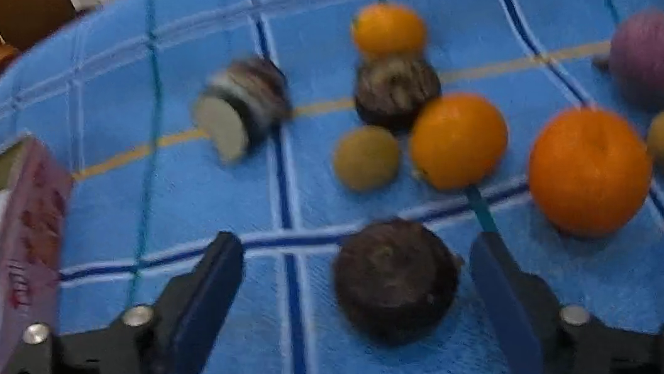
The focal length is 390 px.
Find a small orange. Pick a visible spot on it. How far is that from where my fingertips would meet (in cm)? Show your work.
Where the fingertips would meet: pixel (355, 239), depth: about 13.1 cm
Small orange: pixel (459, 138), depth: about 14.2 cm
Forward = object depth - fingertip depth = 14.2 - 13.1 = 1.1 cm
Right of the fingertips: about 3.9 cm
Down from the fingertips: about -3.5 cm
Total distance = sqrt(forward^2 + right^2 + down^2) = sqrt(1.1^2 + 3.9^2 + (-3.5)^2) = 5.4 cm
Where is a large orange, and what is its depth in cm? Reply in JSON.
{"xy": [588, 166], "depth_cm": 11.2}
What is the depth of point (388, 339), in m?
0.115
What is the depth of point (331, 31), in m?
0.227
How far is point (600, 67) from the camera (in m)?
0.189
